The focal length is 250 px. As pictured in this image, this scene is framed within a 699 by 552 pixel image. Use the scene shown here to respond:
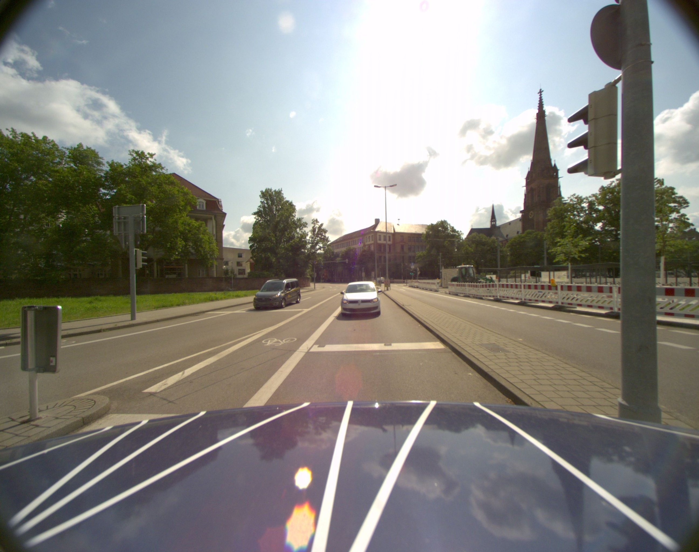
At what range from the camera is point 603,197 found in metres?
47.9

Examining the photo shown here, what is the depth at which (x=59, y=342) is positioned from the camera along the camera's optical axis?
801 cm

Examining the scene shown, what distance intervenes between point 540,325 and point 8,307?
27265 millimetres

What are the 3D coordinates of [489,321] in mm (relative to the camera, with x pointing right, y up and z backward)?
(4990, -1550, -8863)

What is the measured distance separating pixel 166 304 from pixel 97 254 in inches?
865

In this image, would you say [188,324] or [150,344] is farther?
[188,324]

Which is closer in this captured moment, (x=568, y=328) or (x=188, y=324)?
(x=568, y=328)

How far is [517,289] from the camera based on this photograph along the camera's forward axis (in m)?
13.6

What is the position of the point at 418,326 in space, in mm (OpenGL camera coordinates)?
(2176, -1557, -7947)

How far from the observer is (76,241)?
26.9 m

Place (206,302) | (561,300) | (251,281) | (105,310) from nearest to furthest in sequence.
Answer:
1. (561,300)
2. (105,310)
3. (206,302)
4. (251,281)

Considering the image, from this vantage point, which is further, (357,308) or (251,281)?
(251,281)

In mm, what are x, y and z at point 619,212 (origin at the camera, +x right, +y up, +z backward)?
(53151, 13043, -48553)

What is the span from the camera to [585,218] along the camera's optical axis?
59.2 meters

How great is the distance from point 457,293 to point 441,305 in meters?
8.59

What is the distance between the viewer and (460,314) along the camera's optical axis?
410 inches

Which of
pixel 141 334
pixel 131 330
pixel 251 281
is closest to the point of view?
pixel 141 334

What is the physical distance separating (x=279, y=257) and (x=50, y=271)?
3012 centimetres

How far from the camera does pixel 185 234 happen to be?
36587 millimetres

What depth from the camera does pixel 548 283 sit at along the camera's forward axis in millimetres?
30258

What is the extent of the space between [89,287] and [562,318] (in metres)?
46.4

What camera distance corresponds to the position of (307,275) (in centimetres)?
5774

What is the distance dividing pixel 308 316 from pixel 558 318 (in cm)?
1028
